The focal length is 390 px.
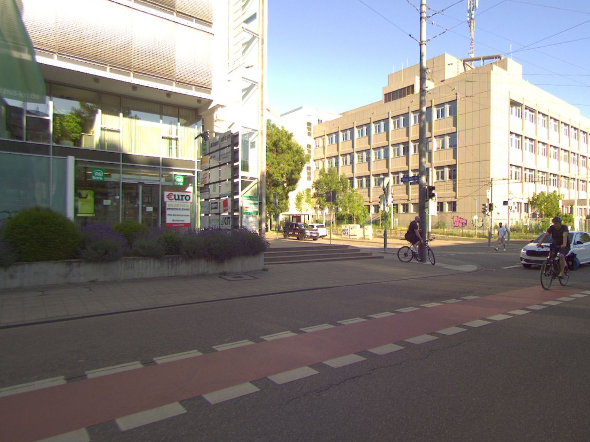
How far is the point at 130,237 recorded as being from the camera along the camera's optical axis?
11.0 m

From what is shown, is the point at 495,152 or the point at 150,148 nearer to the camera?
the point at 150,148

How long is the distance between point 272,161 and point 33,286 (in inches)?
992

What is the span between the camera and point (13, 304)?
7598mm

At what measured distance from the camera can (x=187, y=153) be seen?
21.5 meters

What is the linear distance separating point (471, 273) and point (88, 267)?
11.3m

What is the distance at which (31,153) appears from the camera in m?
17.5

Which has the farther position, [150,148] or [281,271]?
[150,148]

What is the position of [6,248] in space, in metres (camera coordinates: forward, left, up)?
(8.94, 6.21, -0.58)

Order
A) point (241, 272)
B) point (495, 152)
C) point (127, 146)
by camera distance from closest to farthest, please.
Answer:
point (241, 272) → point (127, 146) → point (495, 152)

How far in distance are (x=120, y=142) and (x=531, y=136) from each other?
60.6m

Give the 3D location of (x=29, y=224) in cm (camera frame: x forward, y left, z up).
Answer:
(924, 594, -7)

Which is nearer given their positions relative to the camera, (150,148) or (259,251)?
(259,251)

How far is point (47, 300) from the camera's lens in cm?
790

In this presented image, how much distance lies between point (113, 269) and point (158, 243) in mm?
1233

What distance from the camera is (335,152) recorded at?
256ft

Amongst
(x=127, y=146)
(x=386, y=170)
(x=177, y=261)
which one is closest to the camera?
(x=177, y=261)

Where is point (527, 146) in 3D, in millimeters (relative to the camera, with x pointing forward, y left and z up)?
(58470, -36193, 11221)

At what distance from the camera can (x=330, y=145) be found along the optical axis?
3129 inches

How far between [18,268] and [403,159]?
200ft

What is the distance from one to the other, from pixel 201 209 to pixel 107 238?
4.22m

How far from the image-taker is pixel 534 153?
59104 mm

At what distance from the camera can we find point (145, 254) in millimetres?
10426
